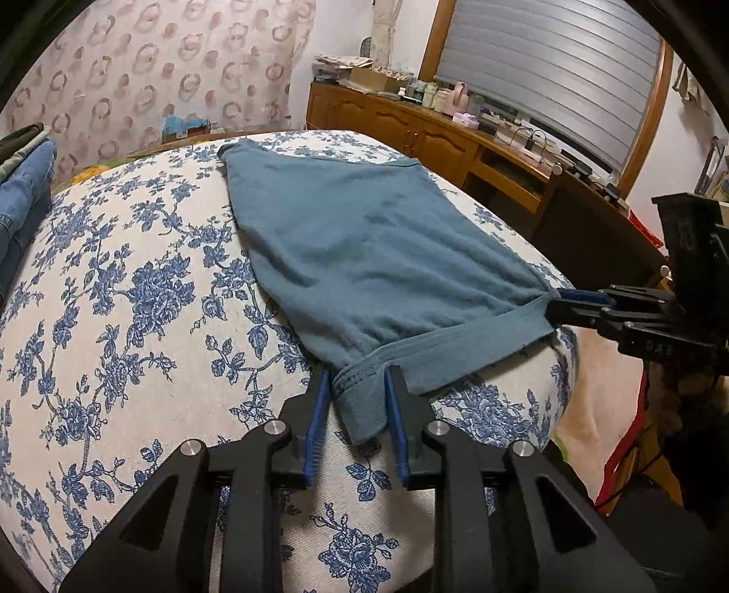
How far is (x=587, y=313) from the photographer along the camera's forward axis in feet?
0.486

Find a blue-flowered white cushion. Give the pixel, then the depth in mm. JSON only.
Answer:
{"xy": [128, 319], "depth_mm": 128}

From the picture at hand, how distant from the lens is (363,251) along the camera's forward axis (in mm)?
184

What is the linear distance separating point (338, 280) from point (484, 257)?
0.120 m

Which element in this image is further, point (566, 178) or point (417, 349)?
point (566, 178)

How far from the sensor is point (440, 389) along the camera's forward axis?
0.475ft

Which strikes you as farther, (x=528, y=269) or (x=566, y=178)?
(x=566, y=178)

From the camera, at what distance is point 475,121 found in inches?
45.97

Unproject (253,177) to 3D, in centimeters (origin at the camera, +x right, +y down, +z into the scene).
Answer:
(-9.2, -11.6, 22.0)

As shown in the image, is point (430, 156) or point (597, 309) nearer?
point (597, 309)

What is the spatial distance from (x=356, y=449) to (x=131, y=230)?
23.8 centimetres

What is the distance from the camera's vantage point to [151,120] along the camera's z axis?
46.35 inches

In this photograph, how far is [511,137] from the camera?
3.978 ft

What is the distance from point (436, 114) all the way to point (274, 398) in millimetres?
1699

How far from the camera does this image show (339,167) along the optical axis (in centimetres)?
25.6

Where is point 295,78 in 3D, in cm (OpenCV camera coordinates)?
(-47.4, -176.1, 159.4)

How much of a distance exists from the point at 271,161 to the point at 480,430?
28.0 cm

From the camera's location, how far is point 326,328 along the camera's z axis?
0.462 ft

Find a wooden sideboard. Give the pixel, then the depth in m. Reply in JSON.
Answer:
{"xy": [410, 128], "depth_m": 1.302}
